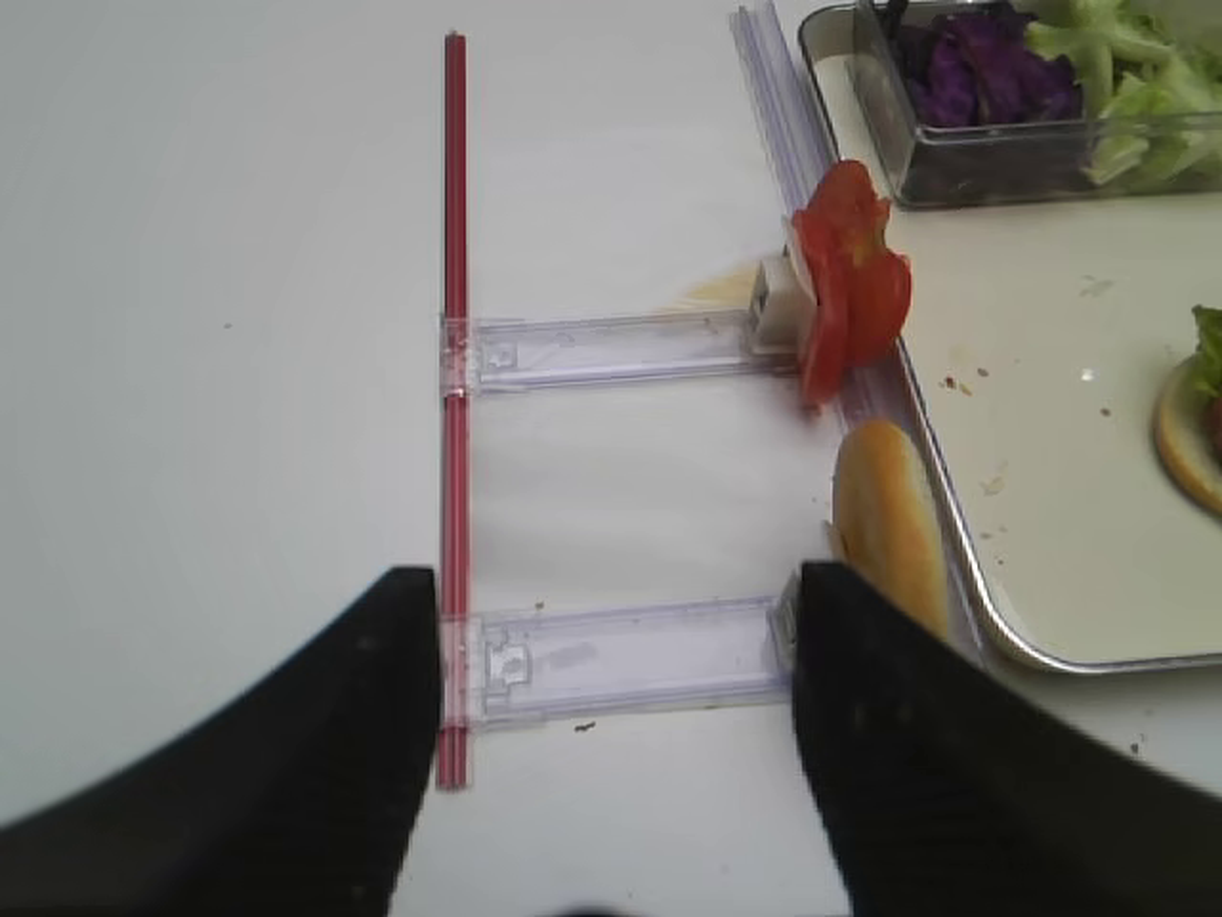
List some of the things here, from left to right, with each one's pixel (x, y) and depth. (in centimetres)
red rod: [453, 765]; 31.2 cm
clear plastic bracket: [495, 356]; 40.4 cm
clear plastic bracket: [520, 667]; 33.0 cm
red tomato slice: [823, 360]; 35.4 cm
red tomato slice: [881, 291]; 35.5 cm
bread bun: [884, 520]; 26.2 cm
clear plastic container: [927, 167]; 43.3 cm
purple cabbage: [974, 67]; 46.2 cm
metal tray: [1041, 341]; 40.8 cm
green lettuce: [1127, 63]; 46.7 cm
bread bun: [1184, 447]; 36.6 cm

